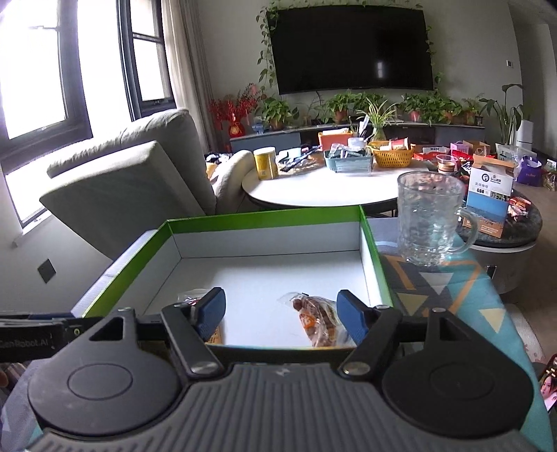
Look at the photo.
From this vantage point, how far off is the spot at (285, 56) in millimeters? Depth: 2072 mm.
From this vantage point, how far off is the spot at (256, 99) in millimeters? Depth: 2262 mm.
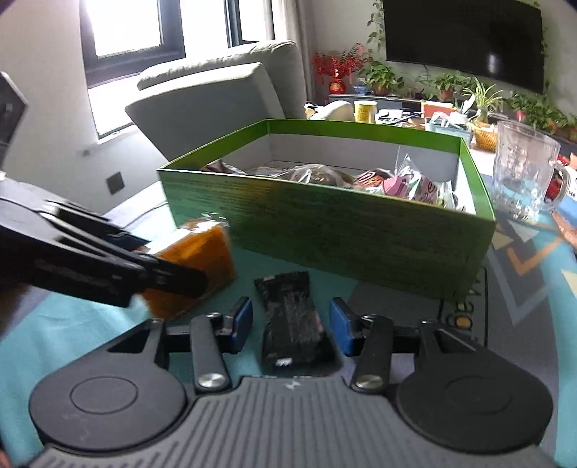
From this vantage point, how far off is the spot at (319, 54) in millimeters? Depth: 2147 mm.
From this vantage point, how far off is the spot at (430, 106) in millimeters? Depth: 981 mm.
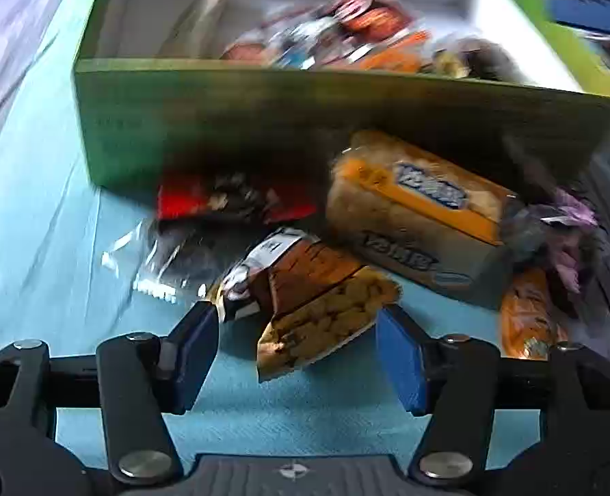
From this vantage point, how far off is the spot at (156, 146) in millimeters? Depth: 206 mm.
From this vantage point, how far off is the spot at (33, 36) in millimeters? Depth: 275 mm.
